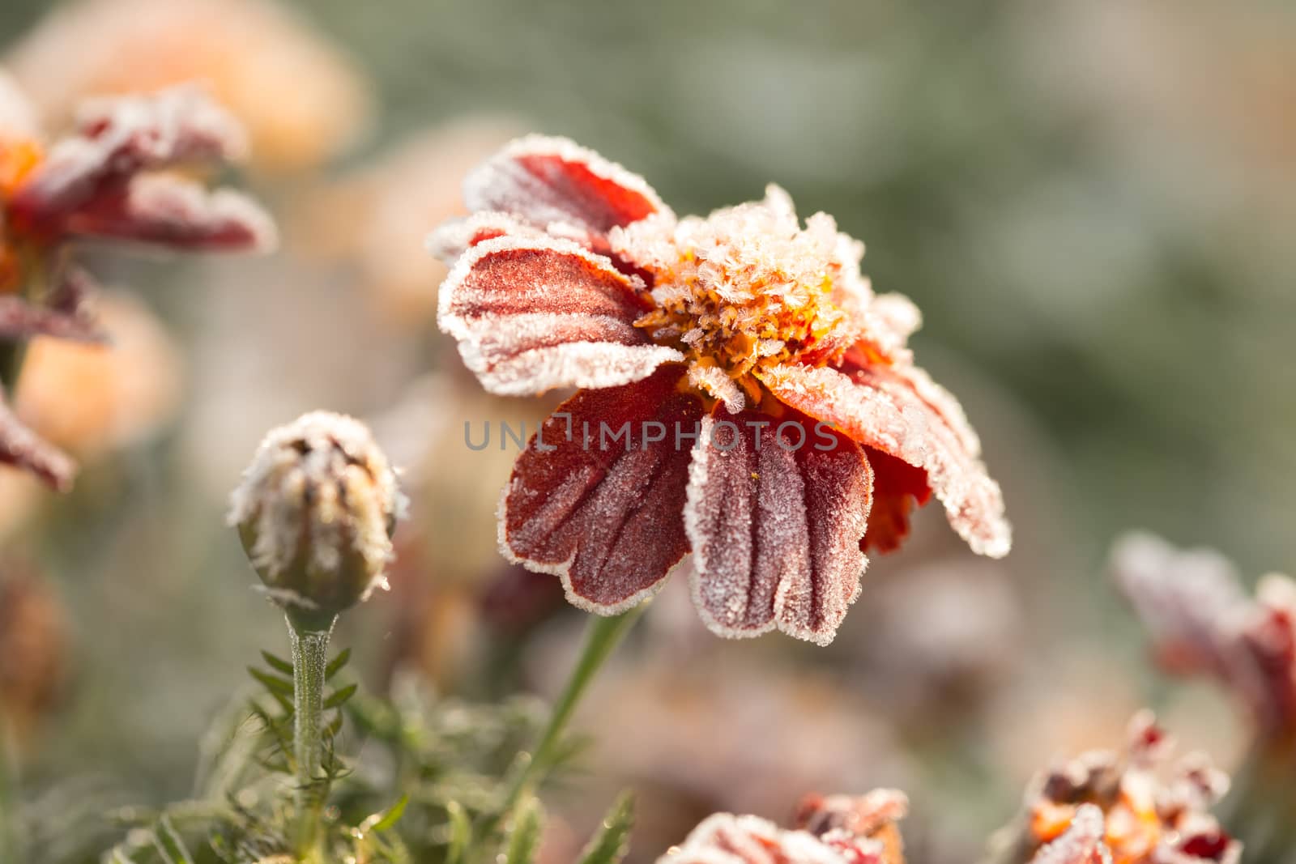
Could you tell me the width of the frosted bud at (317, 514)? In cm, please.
1.1 cm
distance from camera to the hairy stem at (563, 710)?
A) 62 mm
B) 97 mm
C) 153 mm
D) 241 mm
C)
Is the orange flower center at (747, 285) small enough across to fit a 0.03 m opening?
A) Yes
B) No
A)
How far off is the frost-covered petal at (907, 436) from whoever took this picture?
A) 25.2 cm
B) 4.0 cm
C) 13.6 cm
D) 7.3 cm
C)
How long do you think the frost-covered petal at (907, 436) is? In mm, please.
20 mm
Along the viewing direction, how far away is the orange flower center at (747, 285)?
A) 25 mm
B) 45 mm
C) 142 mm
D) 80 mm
C)
